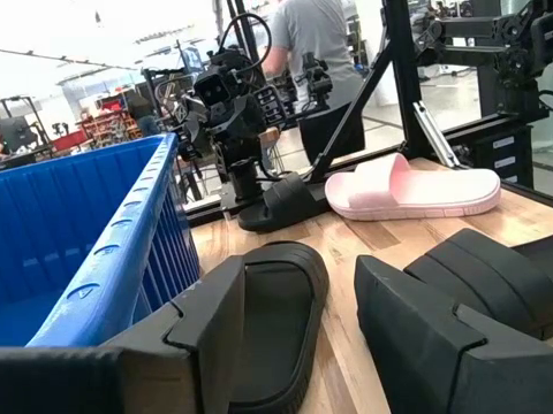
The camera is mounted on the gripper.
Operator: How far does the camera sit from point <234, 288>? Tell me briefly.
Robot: Point <234, 288> sits 8.3 cm from the camera.
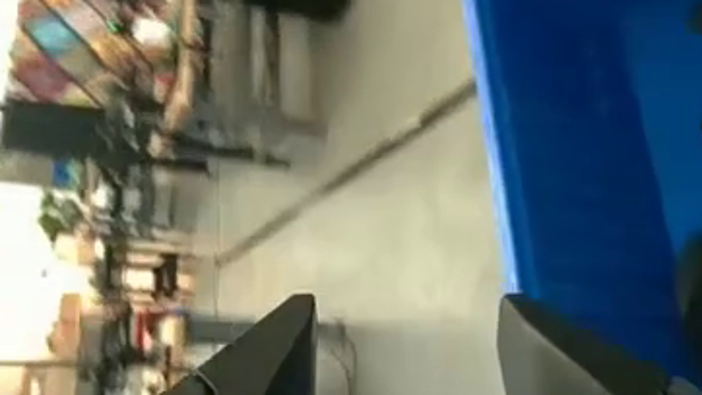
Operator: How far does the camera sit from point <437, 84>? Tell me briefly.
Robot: Point <437, 84> sits 271.6 cm from the camera.
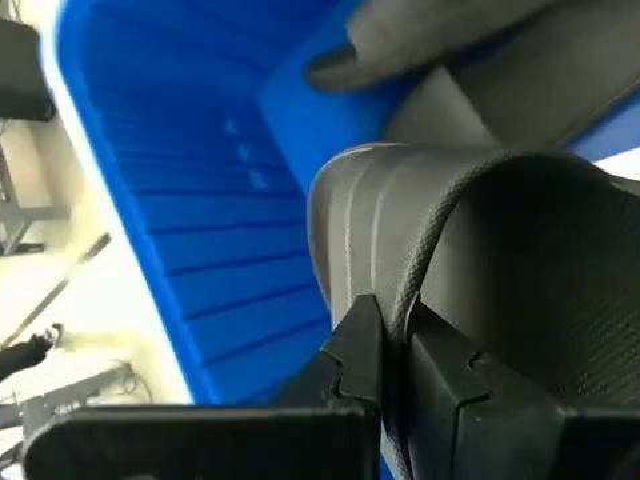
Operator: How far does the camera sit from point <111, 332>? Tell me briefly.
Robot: Point <111, 332> sits 283.1 cm from the camera.
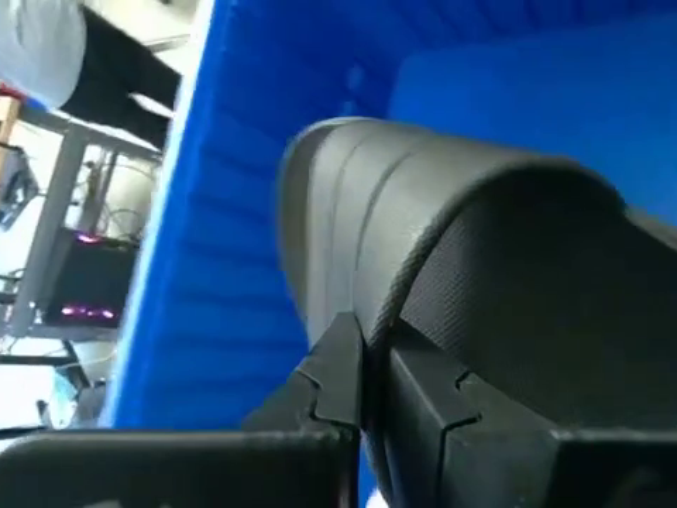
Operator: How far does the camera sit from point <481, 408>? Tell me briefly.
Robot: Point <481, 408> sits 6.2 cm from the camera.
